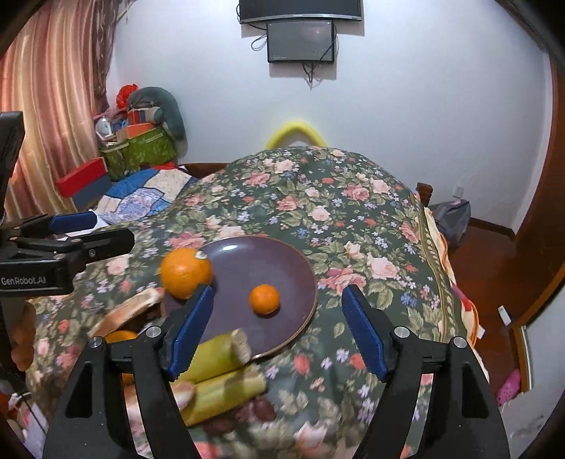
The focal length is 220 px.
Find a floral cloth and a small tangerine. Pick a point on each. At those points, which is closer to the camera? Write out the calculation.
Floral cloth: pixel (353, 211), depth ≈ 43.3 cm
Small tangerine: pixel (264, 298), depth ≈ 23.3 cm
Comparison: 23.3 < 43.3
Closer: small tangerine
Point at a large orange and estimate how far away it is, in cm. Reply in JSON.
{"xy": [186, 272], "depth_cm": 23.3}
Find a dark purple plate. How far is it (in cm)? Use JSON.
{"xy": [282, 261], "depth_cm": 30.0}
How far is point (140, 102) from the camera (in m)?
1.207
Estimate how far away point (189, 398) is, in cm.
12.5
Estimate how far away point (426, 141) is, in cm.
108.5
